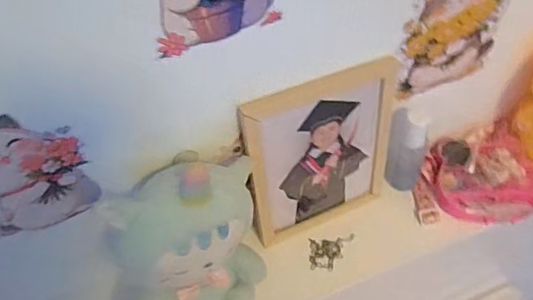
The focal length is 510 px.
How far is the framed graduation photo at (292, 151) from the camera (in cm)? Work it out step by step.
Endpoints: (238, 122), (398, 68)
True size ≈ 19.4 cm
Size in the image = √((398 − 238)² + (122 − 68)²) = 169 px
Distance from the camera = focal length × true size / size in the image = 510 × 19.4 / 169 = 58.5 cm
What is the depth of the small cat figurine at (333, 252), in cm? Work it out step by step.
Endpoints: (308, 239), (353, 239)
True size ≈ 5.6 cm
Size in the image = 353 − 308 = 45 px
Distance from the camera = focal length × true size / size in the image = 510 × 5.6 / 45 = 63.5 cm
